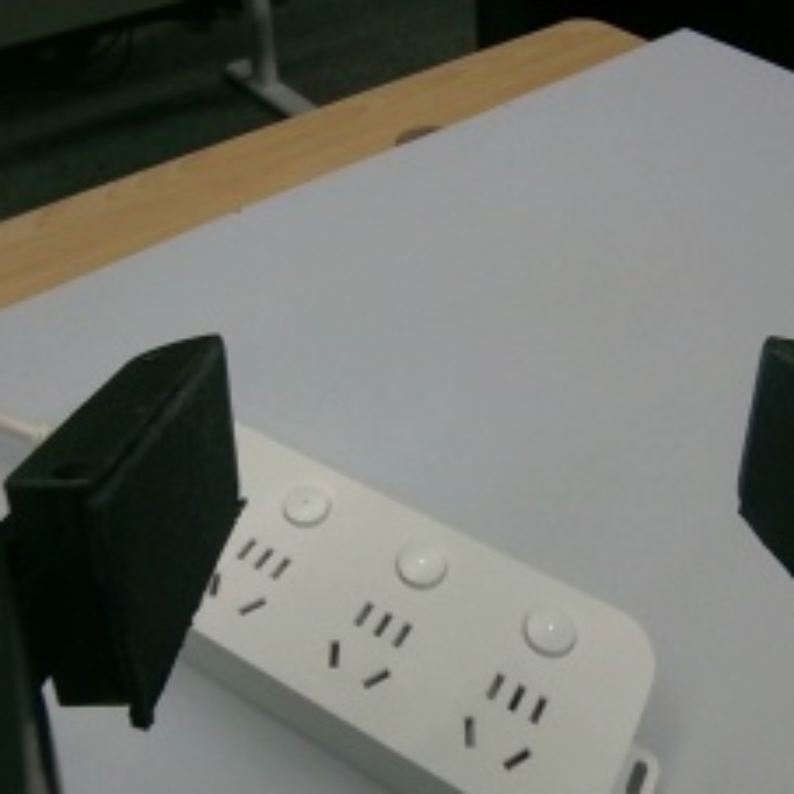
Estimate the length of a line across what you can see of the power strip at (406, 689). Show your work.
Physical size ≈ 7.0 cm
Endpoints: (368, 768), (478, 545)
Size in pixels = √((478 − 368)² + (768 − 545)²) = 249 px
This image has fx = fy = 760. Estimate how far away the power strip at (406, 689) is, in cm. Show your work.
Distance = focal length × physical size ÷ size in pixels = 760 × 7.0 ÷ 249 = 21.4 cm
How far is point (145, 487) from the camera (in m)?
0.08
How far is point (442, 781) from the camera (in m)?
0.19
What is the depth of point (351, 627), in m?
0.21
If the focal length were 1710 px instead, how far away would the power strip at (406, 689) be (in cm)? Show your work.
Distance = focal length × physical size ÷ size in pixels = 1710 × 7.0 ÷ 249 = 48.1 cm
